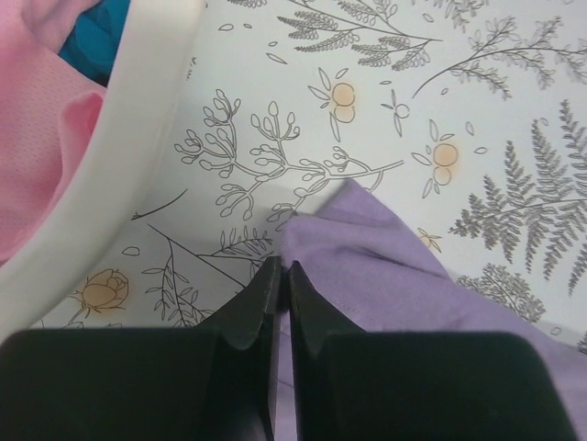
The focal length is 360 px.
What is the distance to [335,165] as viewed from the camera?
16.2cm

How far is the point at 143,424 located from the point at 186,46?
0.063 metres

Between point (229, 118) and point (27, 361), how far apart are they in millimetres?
133

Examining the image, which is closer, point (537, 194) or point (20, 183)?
point (20, 183)

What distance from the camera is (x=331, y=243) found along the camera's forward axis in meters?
0.161

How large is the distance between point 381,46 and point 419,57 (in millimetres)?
19

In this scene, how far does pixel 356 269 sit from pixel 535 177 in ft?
0.352

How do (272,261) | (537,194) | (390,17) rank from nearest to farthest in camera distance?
(272,261)
(390,17)
(537,194)

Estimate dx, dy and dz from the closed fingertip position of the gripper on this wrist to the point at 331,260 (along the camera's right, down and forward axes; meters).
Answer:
(0.021, -0.002, 0.011)

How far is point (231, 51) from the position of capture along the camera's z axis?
5.89 inches

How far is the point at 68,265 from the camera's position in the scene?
0.215 feet

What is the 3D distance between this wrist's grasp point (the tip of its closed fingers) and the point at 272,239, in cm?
1.7

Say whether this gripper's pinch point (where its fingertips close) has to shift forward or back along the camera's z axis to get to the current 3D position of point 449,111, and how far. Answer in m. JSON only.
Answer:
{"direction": "forward", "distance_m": 0.020}

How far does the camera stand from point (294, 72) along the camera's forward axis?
15.5 cm

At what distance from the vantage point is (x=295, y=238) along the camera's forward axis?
0.523 ft

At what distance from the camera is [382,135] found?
0.165m

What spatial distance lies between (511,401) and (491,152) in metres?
0.175

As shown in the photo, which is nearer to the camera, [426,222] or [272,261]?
[272,261]

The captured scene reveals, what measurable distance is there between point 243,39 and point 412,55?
77 mm

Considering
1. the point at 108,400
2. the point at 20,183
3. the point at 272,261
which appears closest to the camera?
the point at 108,400

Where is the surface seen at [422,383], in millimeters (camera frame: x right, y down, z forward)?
(12, 14, 31)

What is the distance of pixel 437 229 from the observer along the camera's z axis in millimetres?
175

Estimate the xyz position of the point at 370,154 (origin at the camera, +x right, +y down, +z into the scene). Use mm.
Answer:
(38, -32, 165)

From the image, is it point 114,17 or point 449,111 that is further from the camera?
point 449,111

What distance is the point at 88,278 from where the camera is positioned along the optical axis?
0.489ft

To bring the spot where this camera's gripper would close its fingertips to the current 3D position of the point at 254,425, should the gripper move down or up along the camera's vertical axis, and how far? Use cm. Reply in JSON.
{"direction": "down", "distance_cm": 1.8}

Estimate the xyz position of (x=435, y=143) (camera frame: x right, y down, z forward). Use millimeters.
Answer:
(71, -38, 170)
